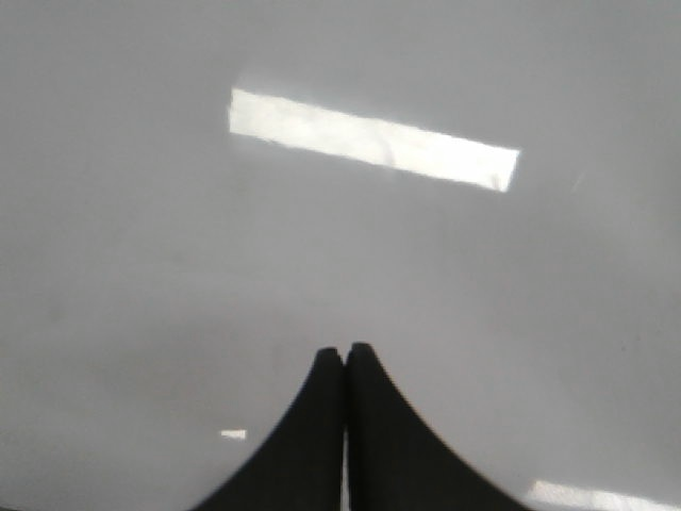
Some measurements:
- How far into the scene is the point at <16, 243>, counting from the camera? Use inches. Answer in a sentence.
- The distance from the camera to the point at <16, 243> is 7 inches.
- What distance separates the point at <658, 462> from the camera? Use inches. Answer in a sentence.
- As far as I can tell, the point at <658, 462> is 8 inches from the camera.
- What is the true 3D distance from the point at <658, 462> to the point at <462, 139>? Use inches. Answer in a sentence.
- The direct distance between the point at <658, 462> and the point at <462, 139> works out to 6 inches.
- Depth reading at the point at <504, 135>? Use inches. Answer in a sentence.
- The depth of the point at <504, 135> is 9 inches.
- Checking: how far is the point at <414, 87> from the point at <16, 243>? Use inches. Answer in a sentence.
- The 3D distance between the point at <414, 87> and the point at <16, 243> comes to 7 inches.
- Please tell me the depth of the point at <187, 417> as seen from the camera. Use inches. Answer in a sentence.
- From the viewpoint of this photo, the point at <187, 417> is 7 inches away.
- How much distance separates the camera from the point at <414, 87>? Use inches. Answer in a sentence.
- The point at <414, 87> sits 9 inches from the camera.
